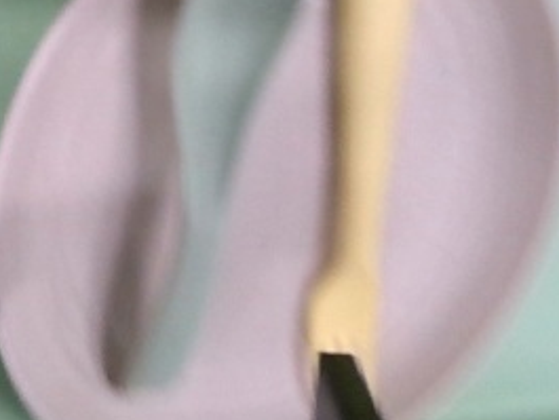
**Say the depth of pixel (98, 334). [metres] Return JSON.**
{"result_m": 0.232}

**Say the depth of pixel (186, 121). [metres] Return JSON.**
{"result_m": 0.217}

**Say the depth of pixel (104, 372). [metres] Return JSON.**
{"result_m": 0.238}

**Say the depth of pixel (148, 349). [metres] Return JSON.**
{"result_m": 0.243}

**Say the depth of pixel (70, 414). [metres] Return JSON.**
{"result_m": 0.226}

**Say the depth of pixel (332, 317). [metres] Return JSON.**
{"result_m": 0.278}

